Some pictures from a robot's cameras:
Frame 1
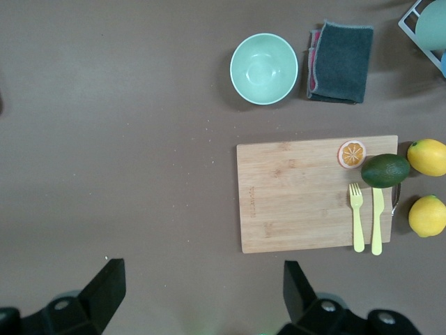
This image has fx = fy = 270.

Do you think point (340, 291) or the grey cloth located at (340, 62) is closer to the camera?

The grey cloth located at (340, 62)

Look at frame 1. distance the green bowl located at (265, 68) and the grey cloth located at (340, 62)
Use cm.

About 14.1 centimeters

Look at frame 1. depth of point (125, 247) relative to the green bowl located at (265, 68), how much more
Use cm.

About 8.4 centimeters

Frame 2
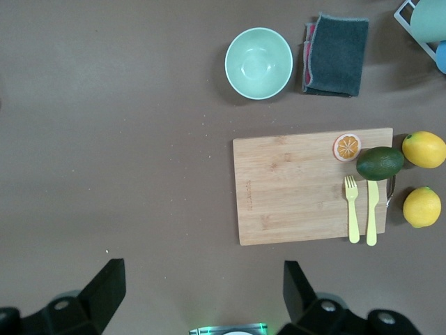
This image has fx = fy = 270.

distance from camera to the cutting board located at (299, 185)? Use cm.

About 56.8 centimeters

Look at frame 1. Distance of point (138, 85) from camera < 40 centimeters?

No

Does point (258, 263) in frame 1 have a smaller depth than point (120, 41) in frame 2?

No

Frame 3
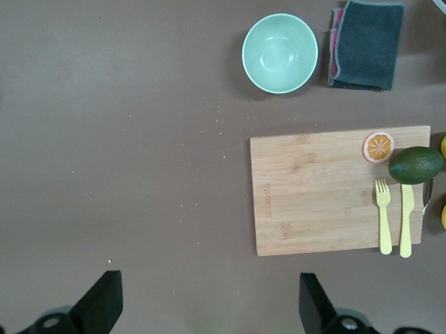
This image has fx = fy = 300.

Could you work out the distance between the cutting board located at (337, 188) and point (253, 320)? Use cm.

About 33.9 centimeters

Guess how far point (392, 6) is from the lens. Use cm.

About 48.6 centimeters

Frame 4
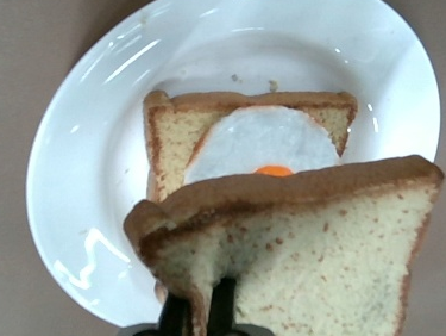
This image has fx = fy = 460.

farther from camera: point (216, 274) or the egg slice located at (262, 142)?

The egg slice located at (262, 142)

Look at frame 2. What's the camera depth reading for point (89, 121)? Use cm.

About 54.1 centimeters

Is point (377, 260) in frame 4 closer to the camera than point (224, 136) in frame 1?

Yes

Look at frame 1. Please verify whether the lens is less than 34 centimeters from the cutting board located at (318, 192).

No

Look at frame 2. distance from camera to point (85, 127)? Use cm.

About 54.3 centimeters

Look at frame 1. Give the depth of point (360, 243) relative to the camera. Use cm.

About 58.2 centimeters

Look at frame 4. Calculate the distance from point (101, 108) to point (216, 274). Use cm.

About 9.7 centimeters

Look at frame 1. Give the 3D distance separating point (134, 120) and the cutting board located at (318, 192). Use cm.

About 40.1 centimeters

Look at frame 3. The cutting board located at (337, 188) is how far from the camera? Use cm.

About 55.9 centimeters

